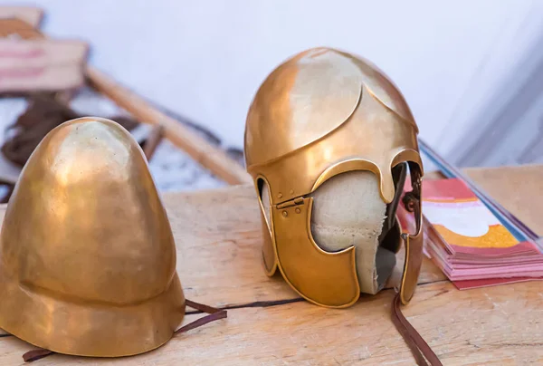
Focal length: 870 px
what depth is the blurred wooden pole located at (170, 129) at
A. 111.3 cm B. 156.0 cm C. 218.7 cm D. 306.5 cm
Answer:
B
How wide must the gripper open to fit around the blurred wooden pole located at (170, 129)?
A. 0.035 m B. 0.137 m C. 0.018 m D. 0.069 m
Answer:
A
